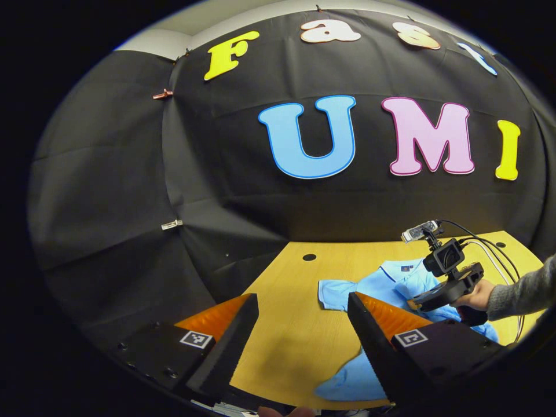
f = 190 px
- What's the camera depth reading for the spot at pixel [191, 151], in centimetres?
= 74.4
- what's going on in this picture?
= a light-blue shirt is lying on a wooden table in front of a black cloth backdrop with colorful letters, while a hand holds a device with a camera on it over the shirt and gripper jaws show in the foreground.
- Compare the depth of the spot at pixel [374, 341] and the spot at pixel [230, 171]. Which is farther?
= spot at pixel [230, 171]
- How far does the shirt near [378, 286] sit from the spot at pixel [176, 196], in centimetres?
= 83.1
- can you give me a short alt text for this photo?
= fisheye view of a gripper over a table with a blue shirt, with big colorful letters on a black backdrop.
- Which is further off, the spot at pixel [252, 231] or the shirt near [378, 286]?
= spot at pixel [252, 231]
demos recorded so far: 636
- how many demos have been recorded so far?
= 636 demos have been recorded so far.
